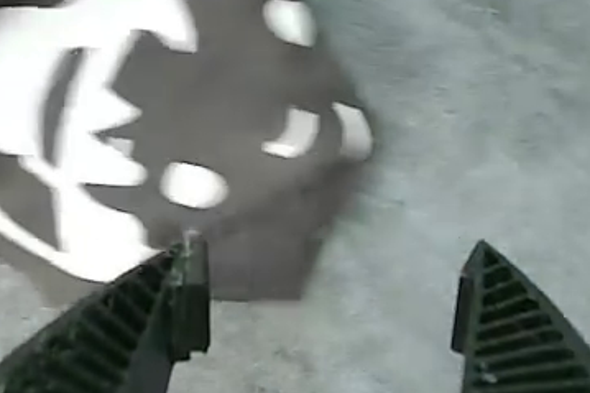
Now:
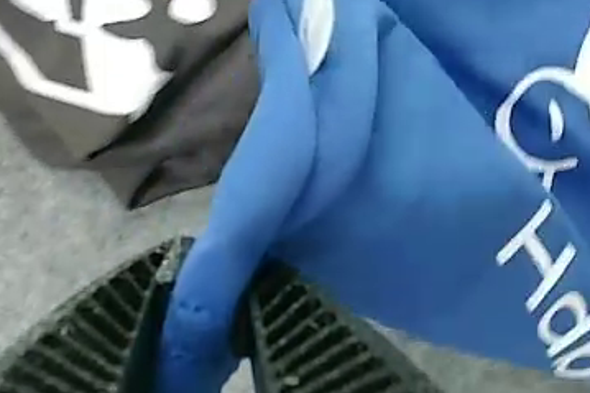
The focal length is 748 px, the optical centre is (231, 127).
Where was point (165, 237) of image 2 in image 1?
hidden
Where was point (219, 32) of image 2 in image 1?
[234, 211]
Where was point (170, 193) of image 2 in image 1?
hidden
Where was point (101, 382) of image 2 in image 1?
on the gripper
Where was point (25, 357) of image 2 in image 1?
on the gripper
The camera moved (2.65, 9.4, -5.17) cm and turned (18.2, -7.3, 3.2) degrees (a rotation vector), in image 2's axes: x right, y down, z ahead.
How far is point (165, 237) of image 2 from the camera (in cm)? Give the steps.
Match in image 1: hidden, so can't triangulate
Depth ≈ 25.2 cm
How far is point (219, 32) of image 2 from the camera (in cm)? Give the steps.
Match in image 1: (234, 211)
Lens distortion: small
Without the rotation = (234, 211) rotated by (-18.2, 7.3, -3.2) degrees = (348, 469)
Parallax in y = 469 - 32 = 437 px
Pixels from centre = 469 - 127 = 342 px
Depth = (focal length * move down - pixels from centre * move ahead) / parallax = (748 * 9.4 - 342 * (-5.17)) / 437 = (7031.2 - (-1768.14)) / 437 = 8799.34 / 437 = 20.1 cm
